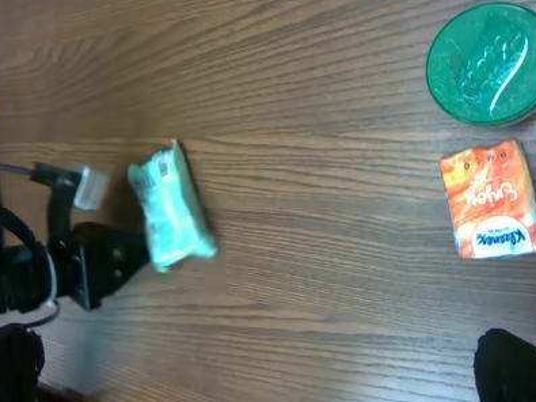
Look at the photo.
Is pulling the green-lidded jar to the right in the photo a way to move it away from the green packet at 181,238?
Yes
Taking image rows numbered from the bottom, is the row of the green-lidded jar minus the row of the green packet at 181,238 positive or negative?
Positive
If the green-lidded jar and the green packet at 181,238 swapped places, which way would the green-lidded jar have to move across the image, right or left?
Left
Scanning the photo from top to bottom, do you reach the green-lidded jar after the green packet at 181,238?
No
